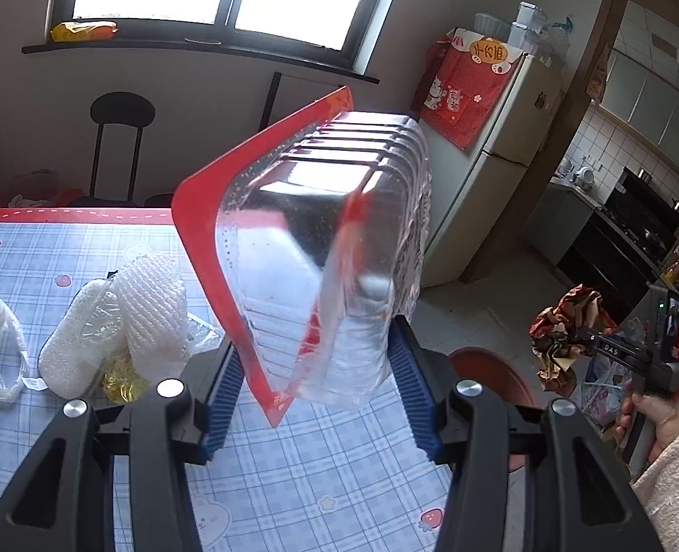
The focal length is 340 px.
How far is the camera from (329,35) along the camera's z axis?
1.34 metres

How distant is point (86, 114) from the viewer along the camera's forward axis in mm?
879

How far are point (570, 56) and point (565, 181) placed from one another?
64.47 inches

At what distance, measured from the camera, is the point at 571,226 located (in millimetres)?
2619

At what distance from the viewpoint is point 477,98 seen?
4.227 feet

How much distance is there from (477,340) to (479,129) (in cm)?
111.1

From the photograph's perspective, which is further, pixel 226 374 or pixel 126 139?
pixel 126 139

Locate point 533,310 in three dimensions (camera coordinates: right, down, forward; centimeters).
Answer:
(145.4, 29.1, 220.7)

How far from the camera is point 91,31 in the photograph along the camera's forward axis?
2.176ft

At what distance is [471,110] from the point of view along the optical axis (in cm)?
133.2

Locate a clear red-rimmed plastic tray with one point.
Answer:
(314, 247)

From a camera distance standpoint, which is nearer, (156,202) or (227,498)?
(227,498)

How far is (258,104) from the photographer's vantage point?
1273 mm

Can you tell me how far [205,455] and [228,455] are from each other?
12.01 inches

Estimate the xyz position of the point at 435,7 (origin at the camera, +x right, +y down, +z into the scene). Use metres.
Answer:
(0.522, -1.340, 1.250)

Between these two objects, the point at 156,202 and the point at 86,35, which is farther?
the point at 156,202

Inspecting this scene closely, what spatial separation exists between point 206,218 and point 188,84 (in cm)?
131.7

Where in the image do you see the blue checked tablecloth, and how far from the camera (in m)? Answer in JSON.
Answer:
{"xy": [265, 492], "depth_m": 0.294}

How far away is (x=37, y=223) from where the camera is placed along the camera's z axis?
403 mm
